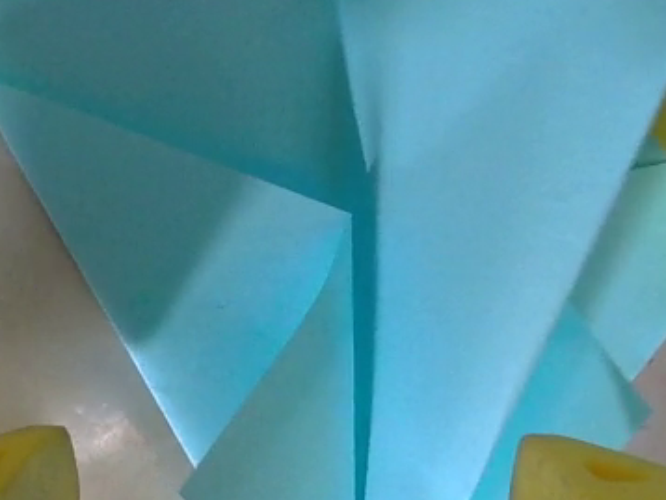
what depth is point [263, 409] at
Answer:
10.5 centimetres
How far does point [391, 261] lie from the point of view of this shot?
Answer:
10.5 centimetres
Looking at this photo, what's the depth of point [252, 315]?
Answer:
10.9 centimetres
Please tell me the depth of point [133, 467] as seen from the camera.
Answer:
10.9 centimetres
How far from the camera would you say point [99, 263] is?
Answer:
9.8 centimetres
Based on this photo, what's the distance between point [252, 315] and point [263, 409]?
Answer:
1.4 centimetres
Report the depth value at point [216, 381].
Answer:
11.0 centimetres
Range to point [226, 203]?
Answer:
10.2 centimetres
